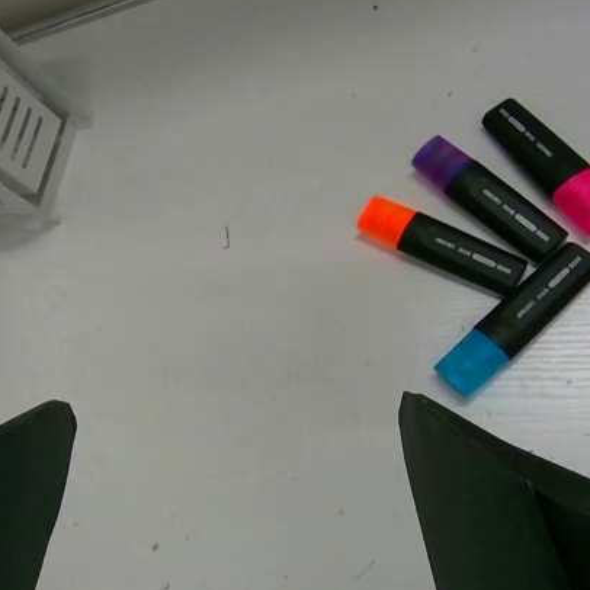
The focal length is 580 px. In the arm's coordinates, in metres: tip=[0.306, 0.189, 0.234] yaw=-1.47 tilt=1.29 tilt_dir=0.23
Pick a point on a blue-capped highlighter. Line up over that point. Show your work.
Blue-capped highlighter: pixel (525, 313)
Where the gripper would land: (401, 494)
Gap right in the image: about 0.081 m
Gap up in the image: about 0.089 m
Image right, in the arm's axes = (cos(yaw), sin(yaw)) = (cos(-1.47), sin(-1.47)) = (0.101, -0.995)
Image up, in the arm's axes = (-sin(yaw), cos(yaw)) = (0.995, 0.101)
Move = gap right * image right + gap up * image up = 0.081 * (0.101, -0.995) + 0.089 * (0.995, 0.101) = (0.097, -0.072) m
Target = tip + move = (0.306, 0.189) + (0.097, -0.072) = (0.403, 0.117) m
Distance to move = sqrt(0.097^2 + (-0.072)^2) = 0.121 m
Lined up before the move (within 0.02 m)? 0.121 >= 0.02, so no
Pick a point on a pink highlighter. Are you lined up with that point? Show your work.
Pink highlighter: pixel (551, 163)
Where the gripper would land: (401, 494)
Gap right in the image: about 0.111 m
Gap up in the image: about 0.178 m
Image right, in the arm's axes = (cos(yaw), sin(yaw)) = (cos(-1.47), sin(-1.47)) = (0.101, -0.995)
Image up, in the arm's axes = (-sin(yaw), cos(yaw)) = (0.995, 0.101)
Move = gap right * image right + gap up * image up = 0.111 * (0.101, -0.995) + 0.178 * (0.995, 0.101) = (0.188, -0.092) m
Target = tip + move = (0.306, 0.189) + (0.188, -0.092) = (0.494, 0.097) m
Distance to move = sqrt(0.188^2 + (-0.092)^2) = 0.209 m
Lined up (within 0.02 m)? 0.209 >= 0.02, so no
